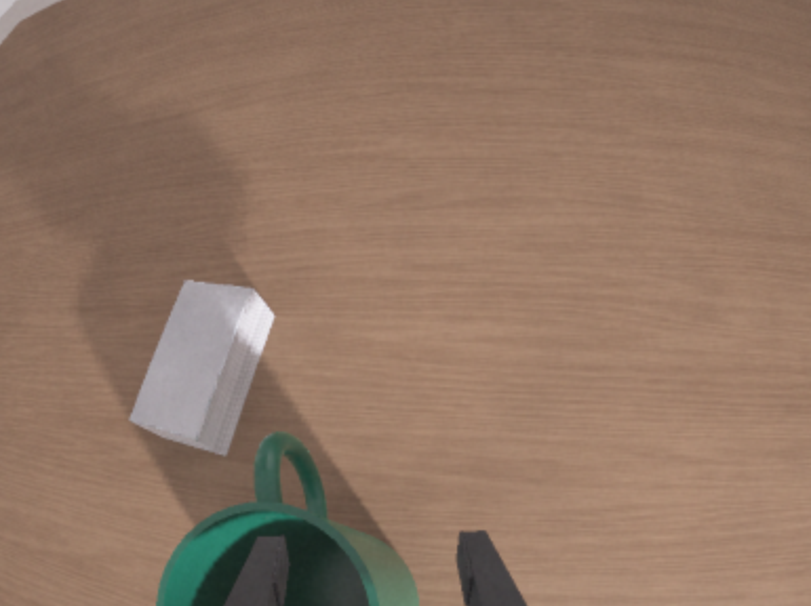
For the TCP to reach the mug, what translation is needed in the TCP frame (centimetres)?
I'd say 2.6 cm left, 9.4 cm down and 7.0 cm forward.
For the TCP to reach the point at column 611, row 562, what translation is needed in the TCP frame (centimetres)?
I'd say 12.0 cm right, 7.1 cm down and 5.2 cm forward.
For the TCP to reach the point at column 569, row 344, what translation is needed in the TCP frame (centimetres)?
I'd say 11.1 cm right, 0.6 cm up and 14.2 cm forward.
For the TCP to reach the point at column 154, row 301, what translation is needed in the TCP frame (centimetres)?
I'd say 14.7 cm left, 0.1 cm up and 22.6 cm forward.
Is the block still farther away than 30 cm along the line the tool tip is pointing? Return a boolean.
false
teleop check: sideways distance from claw to the block (centimetres)?
Something like 8.8 cm left.
